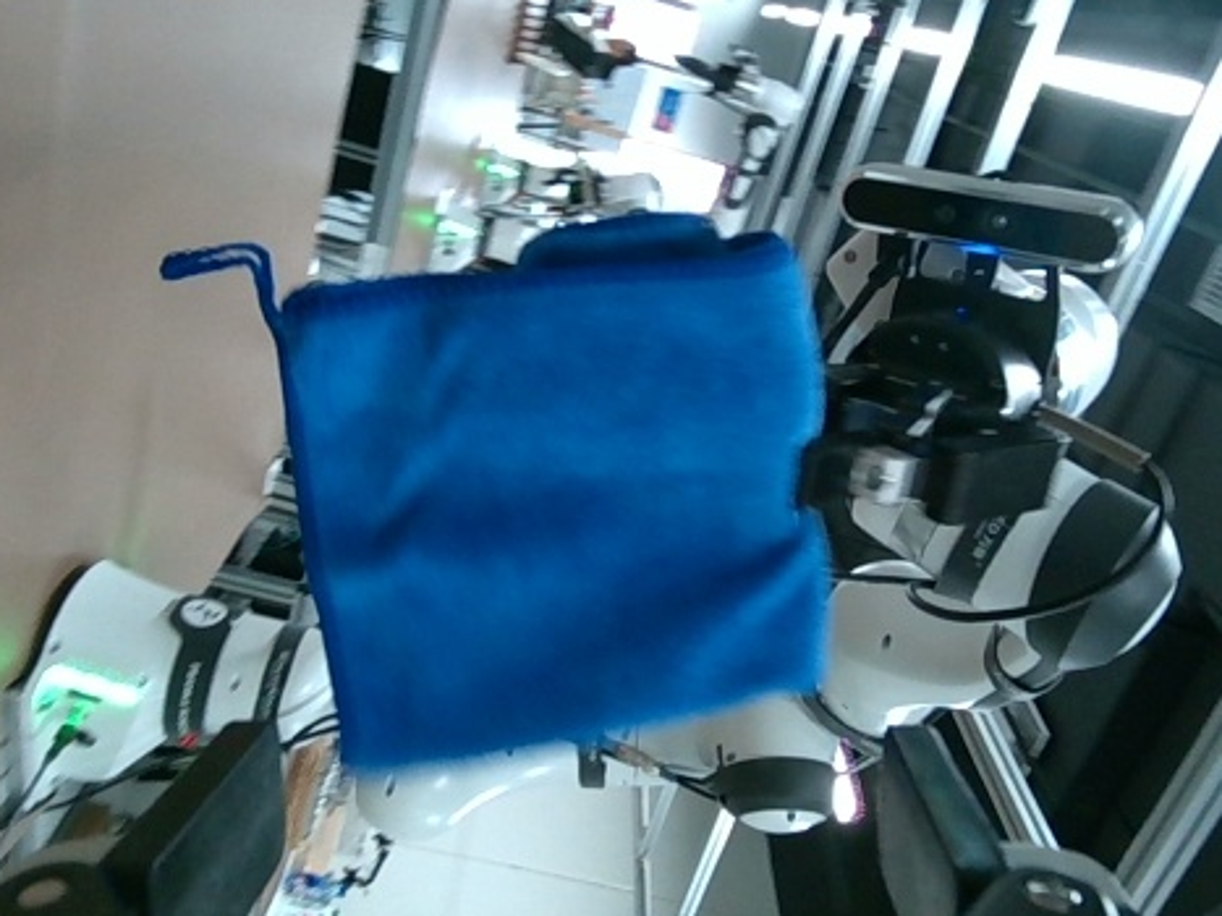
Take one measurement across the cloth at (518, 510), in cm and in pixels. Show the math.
True size ≈ 11.0 cm
Edge pixels: (486, 276), (550, 738)
Size in pixels = √((550 − 486)² + (738 − 276)²) = 466 px
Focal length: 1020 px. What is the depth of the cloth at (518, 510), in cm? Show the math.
Depth = focal length × true size / size in pixels = 1020 × 11.0 / 466 = 24.1 cm
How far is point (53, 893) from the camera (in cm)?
10.6
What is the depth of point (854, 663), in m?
0.501
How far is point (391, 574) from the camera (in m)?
0.227
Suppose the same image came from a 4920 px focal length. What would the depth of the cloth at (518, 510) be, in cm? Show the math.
Depth = focal length × true size / size in pixels = 4920 × 11.0 / 466 = 116.1 cm
